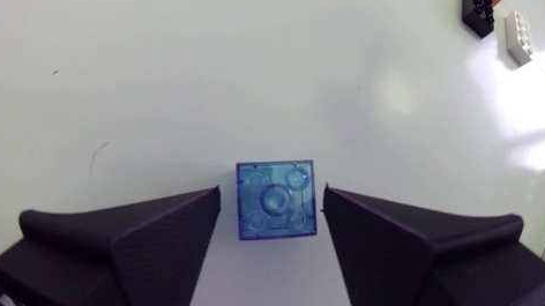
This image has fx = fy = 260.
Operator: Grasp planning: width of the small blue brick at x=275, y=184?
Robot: Roughly 3.4 cm.
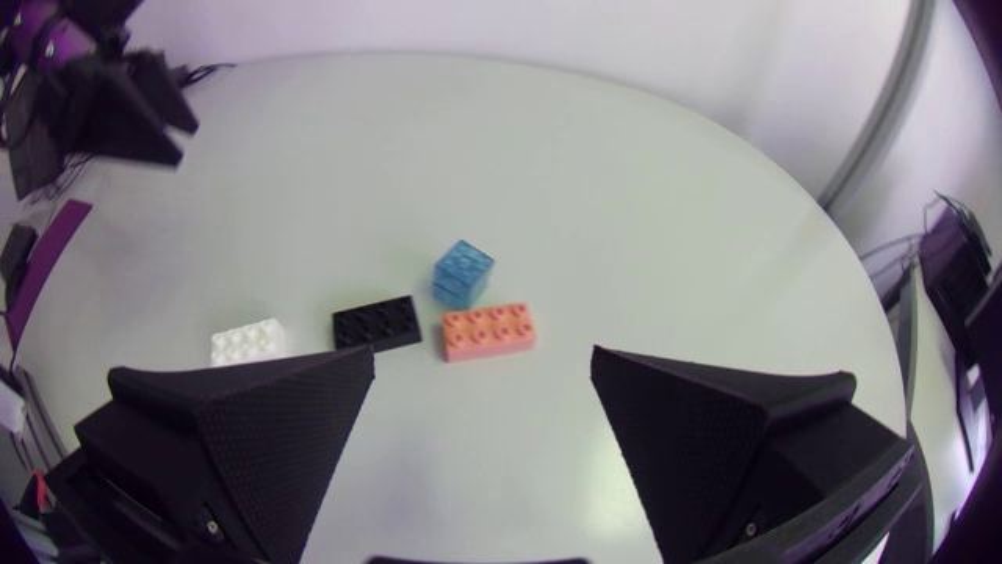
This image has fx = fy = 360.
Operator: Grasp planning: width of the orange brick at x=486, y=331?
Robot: Roughly 3.5 cm.
